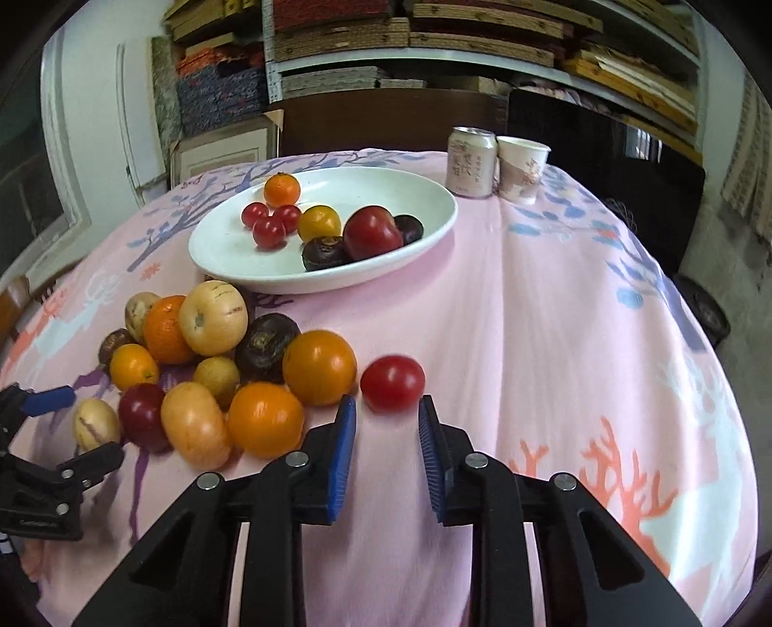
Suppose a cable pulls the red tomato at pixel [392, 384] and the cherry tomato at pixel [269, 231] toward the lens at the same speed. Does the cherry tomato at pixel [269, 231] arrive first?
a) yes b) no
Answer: b)
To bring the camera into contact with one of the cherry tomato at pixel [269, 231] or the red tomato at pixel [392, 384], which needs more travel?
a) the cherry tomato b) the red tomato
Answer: a)
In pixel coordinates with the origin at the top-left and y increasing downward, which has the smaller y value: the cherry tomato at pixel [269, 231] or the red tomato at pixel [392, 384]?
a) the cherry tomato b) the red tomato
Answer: a)
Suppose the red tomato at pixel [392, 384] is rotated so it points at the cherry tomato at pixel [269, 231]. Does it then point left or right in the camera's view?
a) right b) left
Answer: b)
